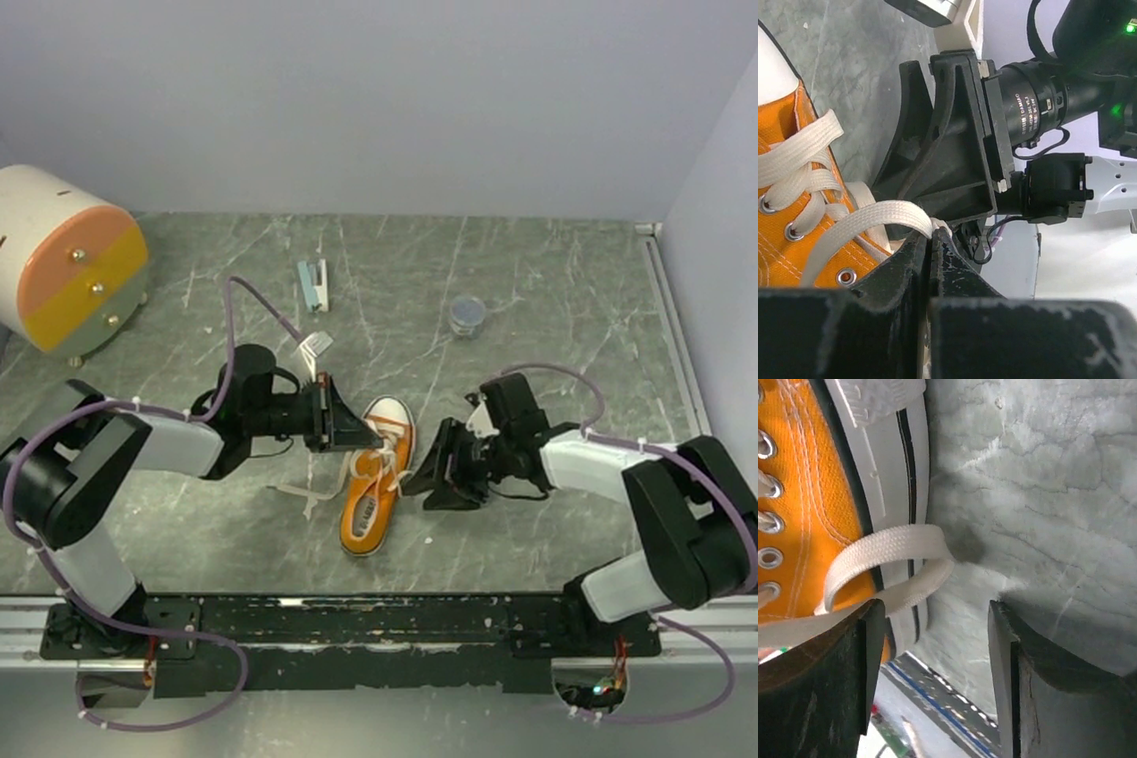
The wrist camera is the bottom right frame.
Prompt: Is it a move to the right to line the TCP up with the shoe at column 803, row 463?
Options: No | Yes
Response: No

